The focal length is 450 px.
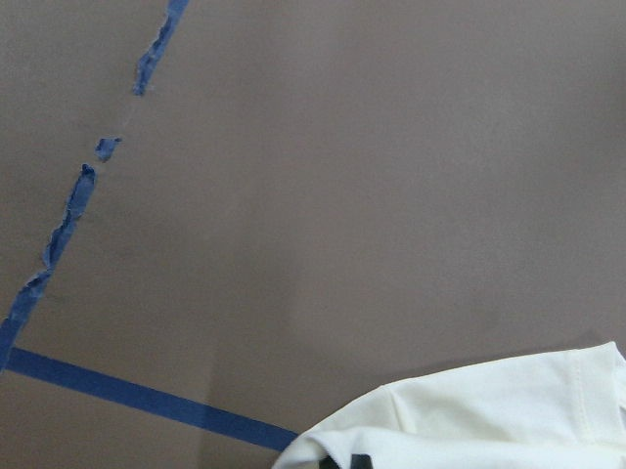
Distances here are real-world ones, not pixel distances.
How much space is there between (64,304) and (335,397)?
13.4cm

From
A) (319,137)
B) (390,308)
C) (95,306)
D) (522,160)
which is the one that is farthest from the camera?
(522,160)

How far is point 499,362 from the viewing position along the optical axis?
0.237m

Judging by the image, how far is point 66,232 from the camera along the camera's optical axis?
0.219 metres

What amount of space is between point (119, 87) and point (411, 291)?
0.191 meters

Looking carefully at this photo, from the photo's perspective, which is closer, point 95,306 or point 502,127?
point 95,306

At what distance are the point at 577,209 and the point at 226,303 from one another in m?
0.215

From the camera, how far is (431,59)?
0.287 m

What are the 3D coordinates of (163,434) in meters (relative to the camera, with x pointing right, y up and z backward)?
(-0.066, -0.088, -0.202)

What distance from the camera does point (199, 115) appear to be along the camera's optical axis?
0.249 metres

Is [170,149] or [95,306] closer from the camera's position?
[95,306]

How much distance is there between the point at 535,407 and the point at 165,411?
0.601 feet

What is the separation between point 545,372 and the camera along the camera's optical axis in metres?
0.240

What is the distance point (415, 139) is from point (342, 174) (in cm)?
5.1

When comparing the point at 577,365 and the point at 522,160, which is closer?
the point at 577,365

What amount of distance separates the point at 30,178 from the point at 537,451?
11.15 inches

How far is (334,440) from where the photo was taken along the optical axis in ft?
0.605

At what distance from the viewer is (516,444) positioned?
223 mm

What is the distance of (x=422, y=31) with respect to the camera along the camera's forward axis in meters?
0.292

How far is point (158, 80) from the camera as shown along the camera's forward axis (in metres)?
0.250

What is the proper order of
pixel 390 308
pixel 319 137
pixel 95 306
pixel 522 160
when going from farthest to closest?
1. pixel 522 160
2. pixel 319 137
3. pixel 390 308
4. pixel 95 306

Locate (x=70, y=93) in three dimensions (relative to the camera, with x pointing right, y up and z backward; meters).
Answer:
(-0.128, 0.076, -0.239)

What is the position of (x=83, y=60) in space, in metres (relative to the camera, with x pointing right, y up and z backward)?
(-0.124, 0.096, -0.246)
